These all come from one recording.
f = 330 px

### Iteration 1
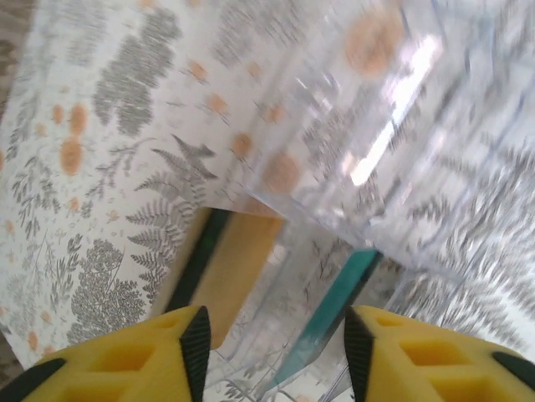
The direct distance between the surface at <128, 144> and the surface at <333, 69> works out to 204 millimetres.

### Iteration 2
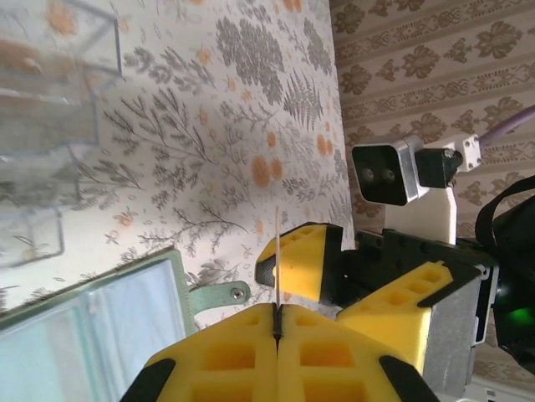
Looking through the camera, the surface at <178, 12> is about 298 millimetres away.
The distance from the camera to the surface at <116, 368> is 213 millimetres.
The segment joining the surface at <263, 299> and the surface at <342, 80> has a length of 579 millimetres.
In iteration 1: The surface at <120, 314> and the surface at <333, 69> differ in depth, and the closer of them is the surface at <333, 69>.
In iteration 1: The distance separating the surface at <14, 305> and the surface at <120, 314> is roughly 205 millimetres.
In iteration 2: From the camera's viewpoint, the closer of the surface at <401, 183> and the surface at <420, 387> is the surface at <420, 387>.
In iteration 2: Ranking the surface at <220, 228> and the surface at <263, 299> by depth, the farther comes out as the surface at <263, 299>.
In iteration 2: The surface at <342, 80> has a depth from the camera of 759 millimetres.
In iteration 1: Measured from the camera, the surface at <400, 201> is 202 millimetres away.
